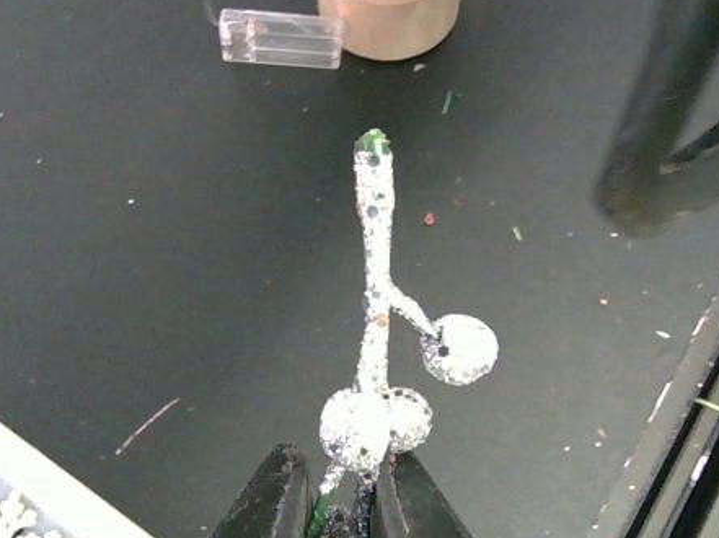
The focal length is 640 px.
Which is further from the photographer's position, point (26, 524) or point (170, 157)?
point (170, 157)

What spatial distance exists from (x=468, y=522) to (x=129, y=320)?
21.2 cm

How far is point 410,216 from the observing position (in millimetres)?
381

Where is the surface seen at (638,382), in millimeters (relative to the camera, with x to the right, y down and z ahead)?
(150, 61, 349)

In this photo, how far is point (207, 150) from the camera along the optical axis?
396 mm

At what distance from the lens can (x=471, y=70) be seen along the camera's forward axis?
417 millimetres

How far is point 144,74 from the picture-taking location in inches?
16.36

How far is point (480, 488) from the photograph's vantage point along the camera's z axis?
32.9cm

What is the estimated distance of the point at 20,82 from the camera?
413 mm

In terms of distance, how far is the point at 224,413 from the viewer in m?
0.341

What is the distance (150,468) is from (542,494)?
20.2 cm

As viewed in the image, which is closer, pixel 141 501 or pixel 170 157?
pixel 141 501

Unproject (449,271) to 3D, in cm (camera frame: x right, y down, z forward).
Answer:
(5.1, 0.1, 36.9)

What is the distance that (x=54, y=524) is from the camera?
1.022ft

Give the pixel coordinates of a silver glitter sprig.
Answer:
[375, 269]

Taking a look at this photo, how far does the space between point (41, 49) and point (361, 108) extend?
0.733ft

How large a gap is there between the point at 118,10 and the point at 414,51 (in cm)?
20.9

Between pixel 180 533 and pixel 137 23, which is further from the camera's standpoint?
pixel 137 23
